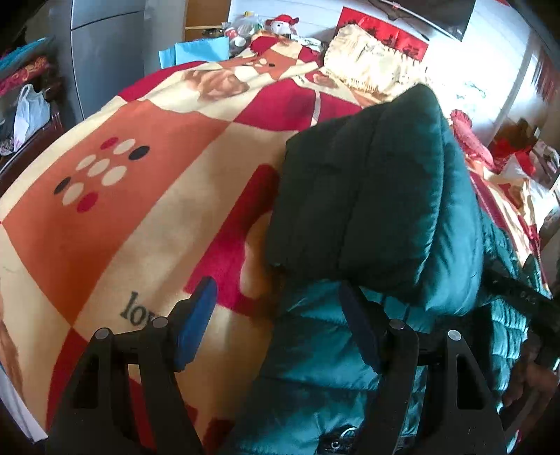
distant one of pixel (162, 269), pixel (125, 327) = Pixel (162, 269).
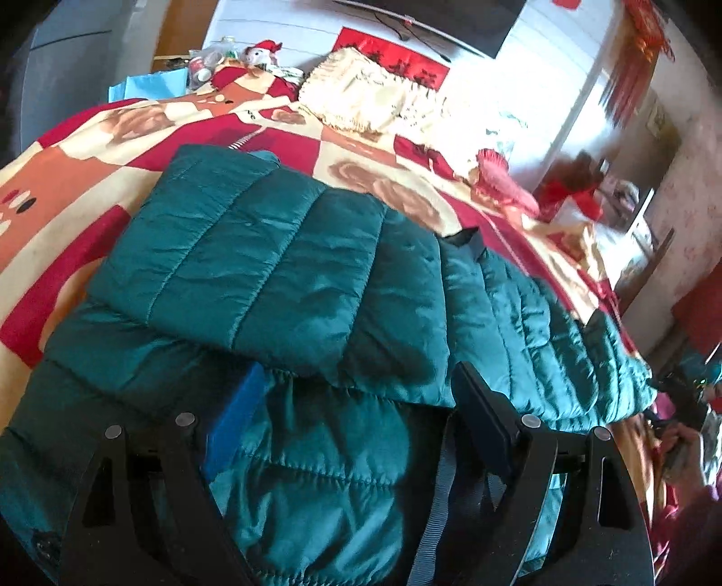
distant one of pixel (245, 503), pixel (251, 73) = Pixel (251, 73).
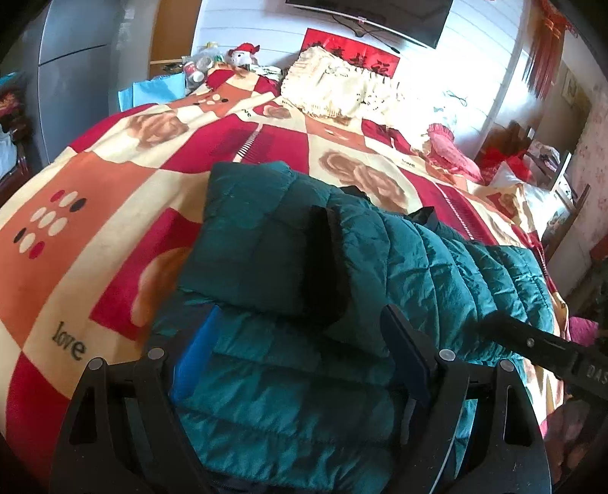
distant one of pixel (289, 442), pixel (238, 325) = Pixel (238, 325).
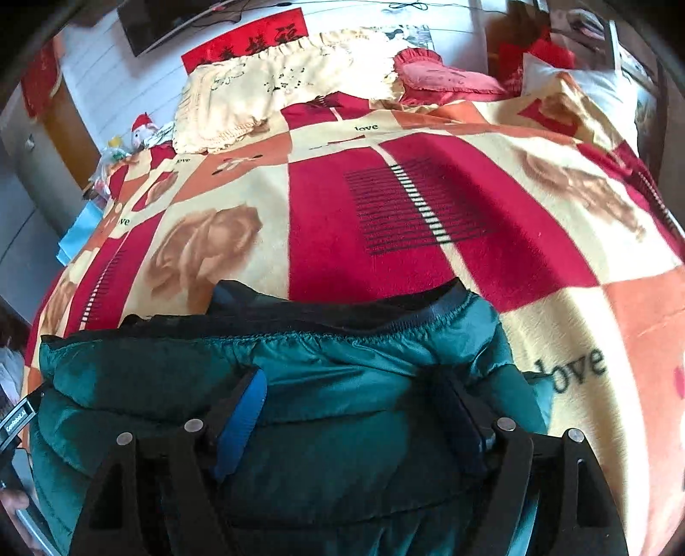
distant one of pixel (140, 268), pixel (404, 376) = Pixel (140, 268).
